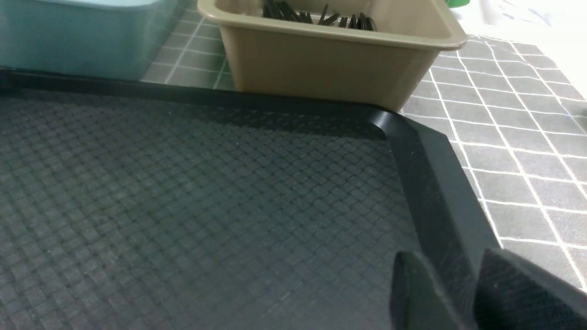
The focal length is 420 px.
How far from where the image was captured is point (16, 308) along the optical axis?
0.710 feet

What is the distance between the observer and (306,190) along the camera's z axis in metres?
0.307

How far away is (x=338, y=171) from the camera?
1.069 feet

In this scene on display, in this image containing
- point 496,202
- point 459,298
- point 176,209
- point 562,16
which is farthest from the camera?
point 562,16

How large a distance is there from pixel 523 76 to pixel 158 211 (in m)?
0.454

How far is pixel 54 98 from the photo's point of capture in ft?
1.185

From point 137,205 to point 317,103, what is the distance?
0.185 meters

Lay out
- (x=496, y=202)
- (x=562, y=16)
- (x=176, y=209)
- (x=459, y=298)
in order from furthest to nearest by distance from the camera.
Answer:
1. (x=562, y=16)
2. (x=496, y=202)
3. (x=176, y=209)
4. (x=459, y=298)

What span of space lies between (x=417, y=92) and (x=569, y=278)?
241 millimetres

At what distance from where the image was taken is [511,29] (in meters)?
0.630

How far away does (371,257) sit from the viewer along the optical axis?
26.5cm

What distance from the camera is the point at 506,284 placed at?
0.097 metres

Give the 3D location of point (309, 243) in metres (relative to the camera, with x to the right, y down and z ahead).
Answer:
(0.005, 0.046, 0.269)

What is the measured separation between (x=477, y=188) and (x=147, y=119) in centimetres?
28.1

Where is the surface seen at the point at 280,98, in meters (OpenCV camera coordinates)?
(-0.020, -0.068, 0.383)

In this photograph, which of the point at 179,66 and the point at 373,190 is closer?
the point at 373,190

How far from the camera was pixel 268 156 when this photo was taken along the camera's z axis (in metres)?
0.331

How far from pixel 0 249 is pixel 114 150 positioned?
103 mm

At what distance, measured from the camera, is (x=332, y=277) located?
250 millimetres

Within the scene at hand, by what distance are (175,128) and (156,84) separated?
62mm

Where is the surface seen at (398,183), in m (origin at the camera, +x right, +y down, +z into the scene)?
(0.075, 0.009, 0.324)

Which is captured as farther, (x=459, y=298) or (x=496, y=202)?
(x=496, y=202)

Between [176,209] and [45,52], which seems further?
[45,52]
